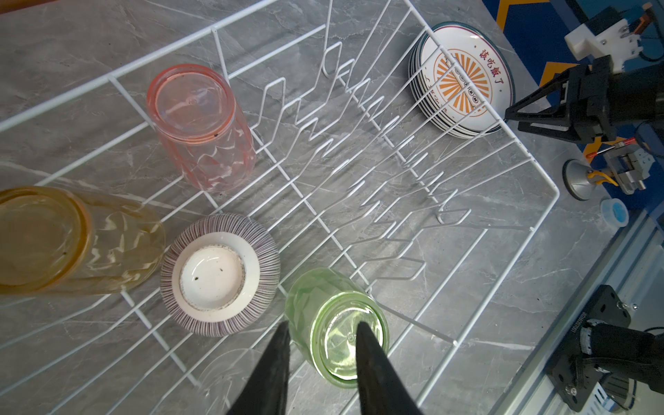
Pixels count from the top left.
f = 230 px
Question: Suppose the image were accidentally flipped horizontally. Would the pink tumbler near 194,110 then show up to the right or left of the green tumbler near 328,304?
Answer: right

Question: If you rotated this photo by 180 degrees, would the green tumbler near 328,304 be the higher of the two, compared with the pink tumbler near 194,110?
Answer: yes

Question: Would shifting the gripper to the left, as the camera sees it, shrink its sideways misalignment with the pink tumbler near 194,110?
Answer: yes

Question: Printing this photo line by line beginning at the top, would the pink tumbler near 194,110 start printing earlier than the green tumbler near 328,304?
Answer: yes

